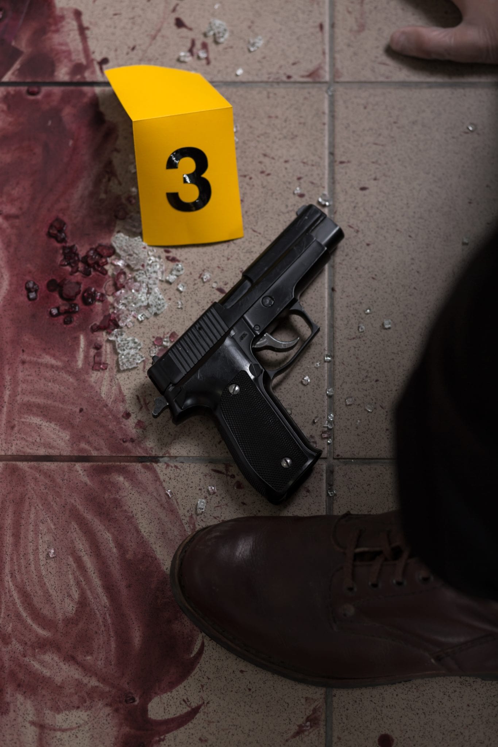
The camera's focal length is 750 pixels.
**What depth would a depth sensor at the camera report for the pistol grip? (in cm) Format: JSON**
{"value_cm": 56.2}

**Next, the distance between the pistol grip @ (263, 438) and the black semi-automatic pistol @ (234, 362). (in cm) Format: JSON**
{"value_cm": 6.2}

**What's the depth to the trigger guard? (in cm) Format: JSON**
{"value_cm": 60.2}

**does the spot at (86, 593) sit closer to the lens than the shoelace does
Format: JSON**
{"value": false}

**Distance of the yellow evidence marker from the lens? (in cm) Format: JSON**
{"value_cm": 61.4}

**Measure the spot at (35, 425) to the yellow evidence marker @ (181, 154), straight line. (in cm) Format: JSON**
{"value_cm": 25.2}

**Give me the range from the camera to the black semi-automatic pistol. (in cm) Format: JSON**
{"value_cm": 57.4}

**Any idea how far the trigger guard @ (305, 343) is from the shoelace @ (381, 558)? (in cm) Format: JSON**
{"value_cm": 18.1}

